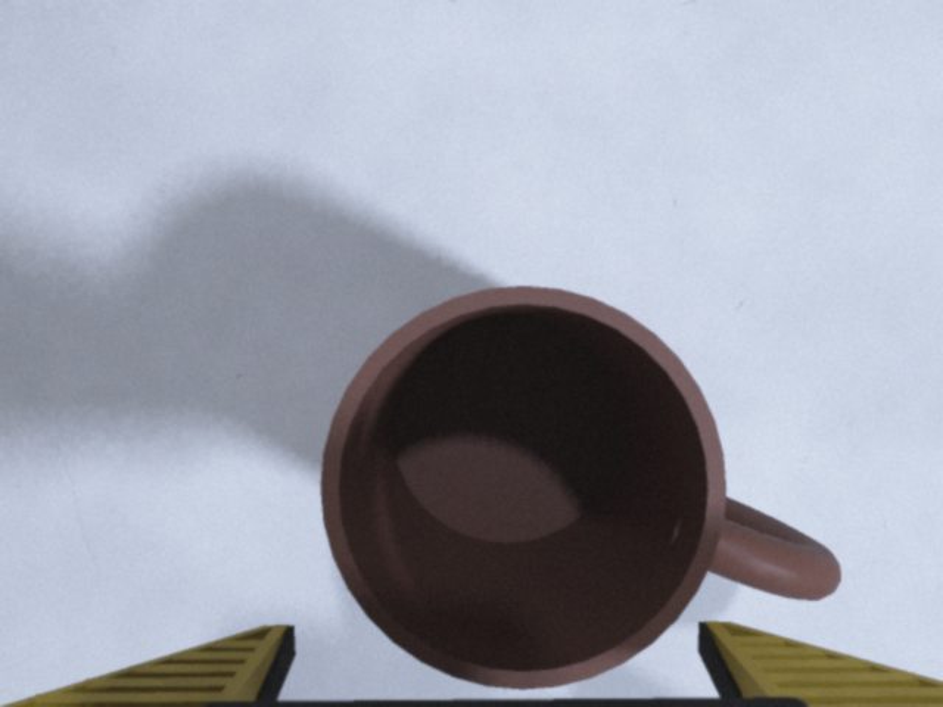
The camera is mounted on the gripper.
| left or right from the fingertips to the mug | Right. |
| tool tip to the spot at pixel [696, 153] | 14.7 centimeters. |
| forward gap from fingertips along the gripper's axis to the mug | 9.1 centimeters. |
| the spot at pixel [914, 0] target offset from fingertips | Right: 11.1 centimeters / up: 12.3 centimeters / forward: 11.3 centimeters. |
